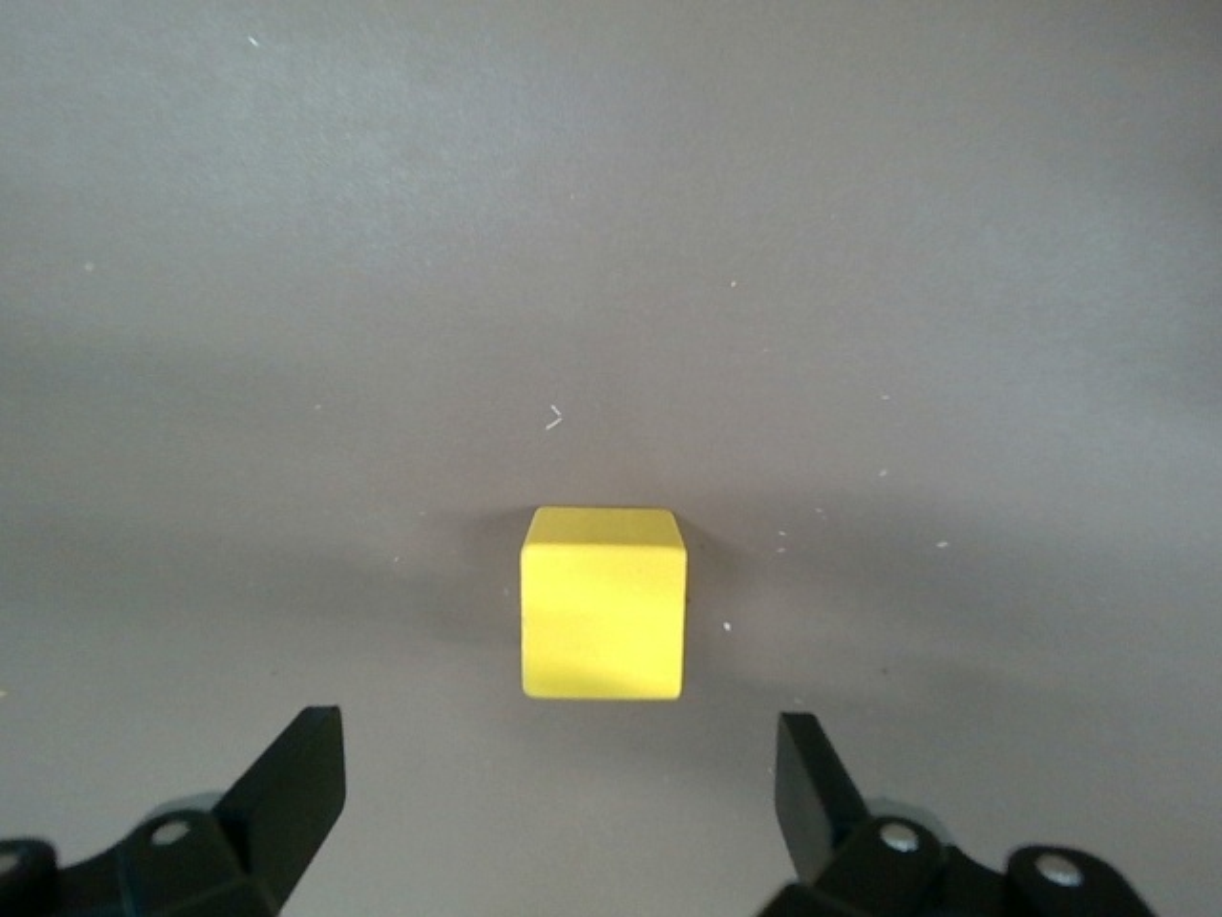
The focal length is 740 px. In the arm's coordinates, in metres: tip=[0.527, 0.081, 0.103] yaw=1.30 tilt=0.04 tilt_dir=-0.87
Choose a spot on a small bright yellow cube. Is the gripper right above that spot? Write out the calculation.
Small bright yellow cube: at (604, 572)
Going straight down, the gripper lands at: (582, 630)
Offset right in the picture: about 0.007 m
Offset up in the picture: about 0.019 m
Picture right, in the arm's axes = (cos(yaw), sin(yaw)) = (cos(1.30), sin(1.30)) = (0.267, 0.964)
Picture up, in the arm's axes = (-sin(yaw), cos(yaw)) = (-0.964, 0.267)
Move = offset right * picture right + offset up * picture up = 0.007 * (0.267, 0.964) + 0.019 * (-0.964, 0.267) = (-0.016, 0.012) m
New position = tip + move = (0.527, 0.081) + (-0.016, 0.012) = (0.511, 0.093) m
Distance to move = sqrt((-0.016)^2 + 0.012^2) = 0.02000 m
Lined up (within 0.02 m)? 0.02000 >= 0.02, so no
